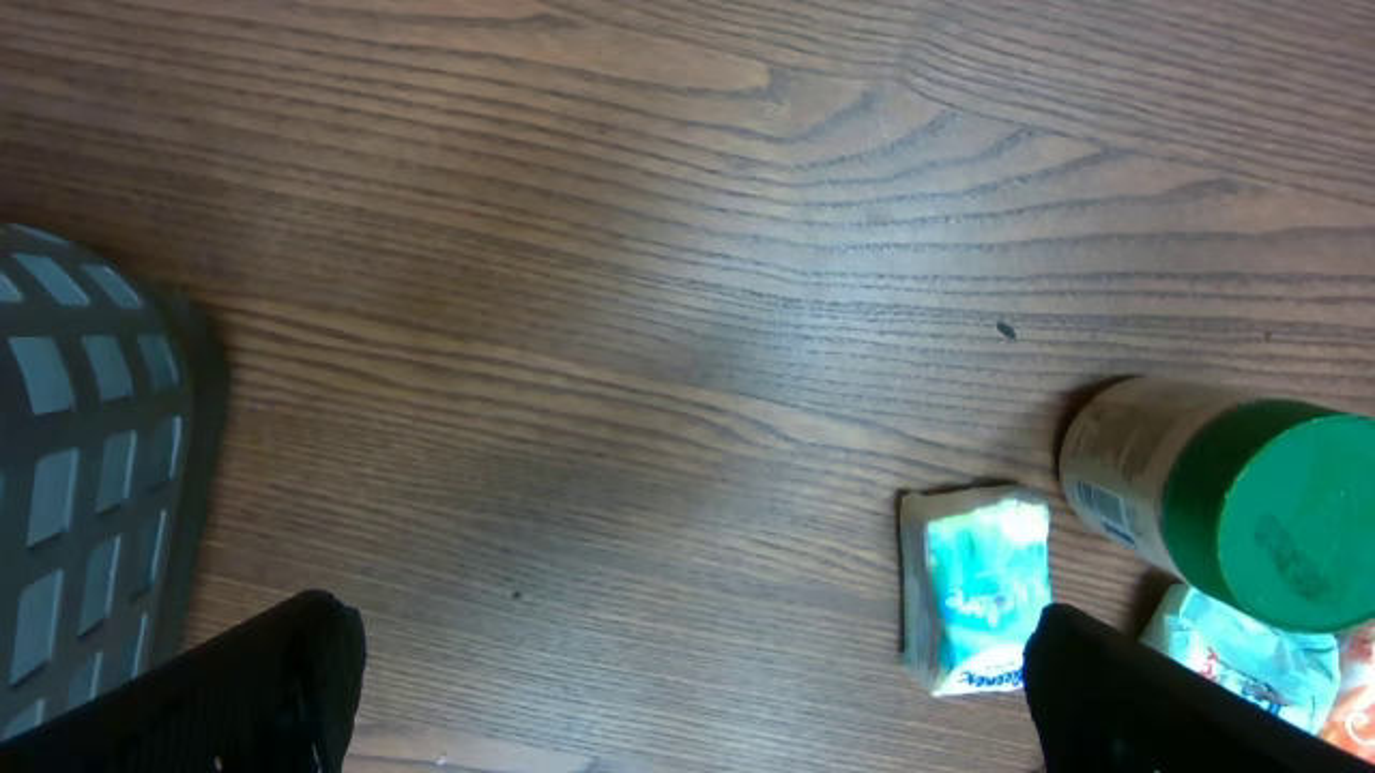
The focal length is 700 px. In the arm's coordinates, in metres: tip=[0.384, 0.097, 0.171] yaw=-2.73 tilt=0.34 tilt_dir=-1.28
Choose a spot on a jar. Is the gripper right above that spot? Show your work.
Jar: at (1219, 475)
Going straight down, the gripper lands at: (668, 422)
Offset right in the picture ≈ 0.157 m
Offset up in the picture ≈ -0.002 m
Picture right, in the arm's axes = (cos(yaw), sin(yaw)) = (cos(-2.73), sin(-2.73)) = (-0.916, -0.400)
Picture up, in the arm's axes = (-sin(yaw), cos(yaw)) = (0.400, -0.916)
Move = offset right * picture right + offset up * picture up = 0.157 * (-0.916, -0.400) + (-0.002) * (0.400, -0.916) = (-0.145, -0.061) m
Goal = tip + move = (0.384, 0.097) + (-0.145, -0.061) = (0.239, 0.036) m
Length of the move = sqrt((-0.145)^2 + (-0.061)^2) = 0.157 m
Lined up (within 0.02 m)? 0.157 >= 0.02, so no
